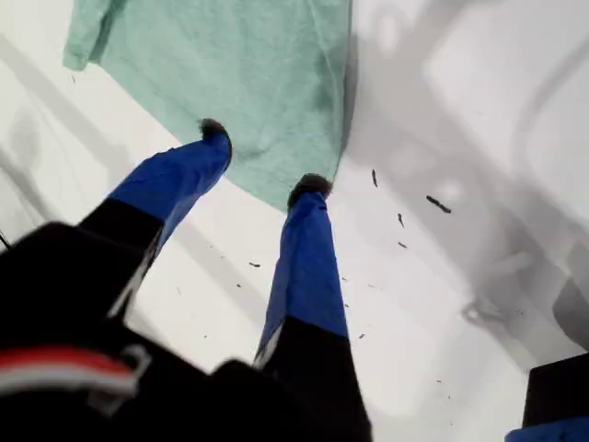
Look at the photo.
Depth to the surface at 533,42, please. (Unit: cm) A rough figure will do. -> I'd estimate 20 cm.
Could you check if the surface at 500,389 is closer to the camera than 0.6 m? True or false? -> true
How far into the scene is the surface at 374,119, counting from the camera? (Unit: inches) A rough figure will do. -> Roughly 10 in.
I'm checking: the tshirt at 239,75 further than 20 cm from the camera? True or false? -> true
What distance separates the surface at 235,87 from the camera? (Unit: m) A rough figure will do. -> Somewhere near 0.29 m.
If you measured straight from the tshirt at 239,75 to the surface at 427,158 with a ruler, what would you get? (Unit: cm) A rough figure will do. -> It comes to 13 cm.
